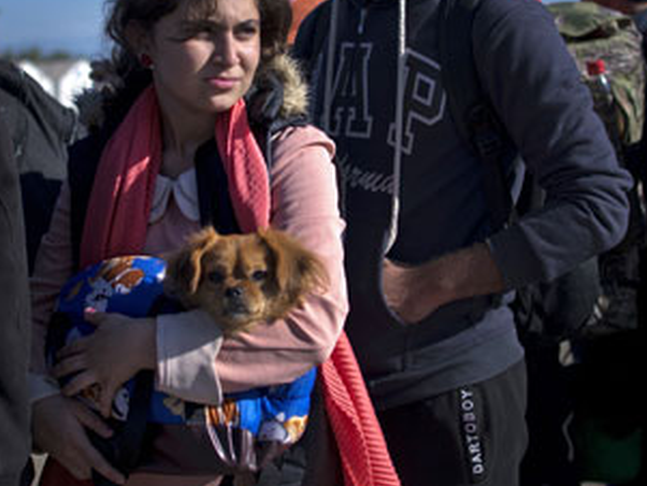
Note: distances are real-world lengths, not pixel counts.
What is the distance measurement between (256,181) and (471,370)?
2.58 ft

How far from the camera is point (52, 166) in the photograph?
2690 millimetres

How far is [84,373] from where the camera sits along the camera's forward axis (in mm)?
2176

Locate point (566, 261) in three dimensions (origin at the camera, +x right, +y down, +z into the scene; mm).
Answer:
(556, 41, 2510)

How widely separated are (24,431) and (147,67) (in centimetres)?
87

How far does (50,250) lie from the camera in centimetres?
241

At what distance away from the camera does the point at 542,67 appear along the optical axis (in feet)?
8.32

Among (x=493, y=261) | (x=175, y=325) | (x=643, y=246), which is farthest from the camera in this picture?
(x=643, y=246)

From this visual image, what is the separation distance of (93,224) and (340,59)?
86 centimetres

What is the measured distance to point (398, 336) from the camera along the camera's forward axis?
2627mm

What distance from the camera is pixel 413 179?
2686 mm

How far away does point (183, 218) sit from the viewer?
92.1 inches

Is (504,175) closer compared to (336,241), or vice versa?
(336,241)

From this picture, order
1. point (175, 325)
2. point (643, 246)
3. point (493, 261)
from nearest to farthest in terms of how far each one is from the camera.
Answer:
point (175, 325)
point (493, 261)
point (643, 246)

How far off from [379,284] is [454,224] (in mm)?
252

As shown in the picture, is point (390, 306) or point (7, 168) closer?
point (7, 168)

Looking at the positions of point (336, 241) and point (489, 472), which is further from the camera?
point (489, 472)

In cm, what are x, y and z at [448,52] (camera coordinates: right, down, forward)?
(30, -46, 264)

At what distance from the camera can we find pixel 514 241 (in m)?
2.50

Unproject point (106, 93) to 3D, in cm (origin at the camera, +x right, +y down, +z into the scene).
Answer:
(-50, -35, 251)

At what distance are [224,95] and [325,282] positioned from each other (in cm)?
47

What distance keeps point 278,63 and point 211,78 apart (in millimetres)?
193

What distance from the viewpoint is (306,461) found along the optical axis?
227 cm
